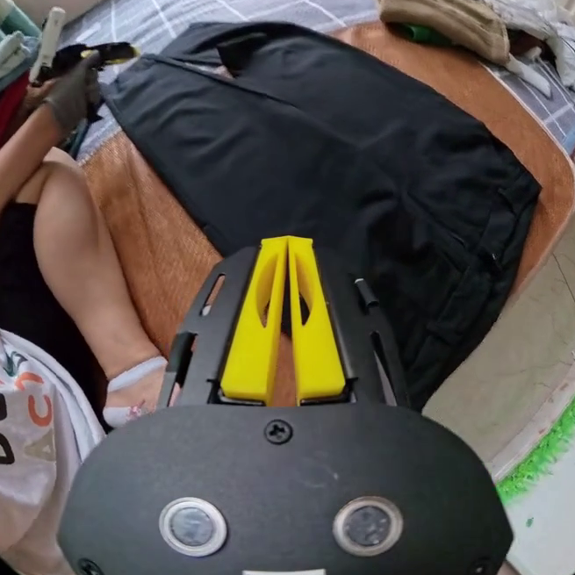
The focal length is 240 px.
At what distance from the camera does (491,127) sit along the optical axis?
0.959 ft

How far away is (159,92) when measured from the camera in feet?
1.162

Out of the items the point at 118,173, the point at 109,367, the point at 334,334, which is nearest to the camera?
the point at 334,334

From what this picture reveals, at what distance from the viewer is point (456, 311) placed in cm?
27.4

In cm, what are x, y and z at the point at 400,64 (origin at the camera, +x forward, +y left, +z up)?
(31.7, -22.6, 42.6)

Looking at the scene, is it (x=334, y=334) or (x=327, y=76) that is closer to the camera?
(x=334, y=334)

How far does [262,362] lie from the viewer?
6.9 centimetres

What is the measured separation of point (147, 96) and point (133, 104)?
0.114 ft

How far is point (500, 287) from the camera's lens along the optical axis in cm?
27.3

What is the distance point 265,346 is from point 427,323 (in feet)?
0.902

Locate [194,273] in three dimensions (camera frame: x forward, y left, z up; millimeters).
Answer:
(315, 124, 16)

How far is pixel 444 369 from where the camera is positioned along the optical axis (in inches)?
11.08

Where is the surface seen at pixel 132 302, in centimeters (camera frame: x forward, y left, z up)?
(32.2, 22.5, -2.9)

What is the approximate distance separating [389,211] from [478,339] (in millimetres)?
221

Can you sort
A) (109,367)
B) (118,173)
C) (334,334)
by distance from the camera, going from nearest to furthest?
(334,334) < (109,367) < (118,173)

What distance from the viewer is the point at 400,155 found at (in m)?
0.304

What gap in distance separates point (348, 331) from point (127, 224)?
390 mm

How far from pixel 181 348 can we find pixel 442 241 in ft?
1.059

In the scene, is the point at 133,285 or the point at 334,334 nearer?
the point at 334,334

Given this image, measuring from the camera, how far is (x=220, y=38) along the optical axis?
340mm

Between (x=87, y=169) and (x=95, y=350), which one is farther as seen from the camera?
(x=87, y=169)

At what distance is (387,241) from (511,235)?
0.225 metres

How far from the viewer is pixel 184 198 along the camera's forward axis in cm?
32.8
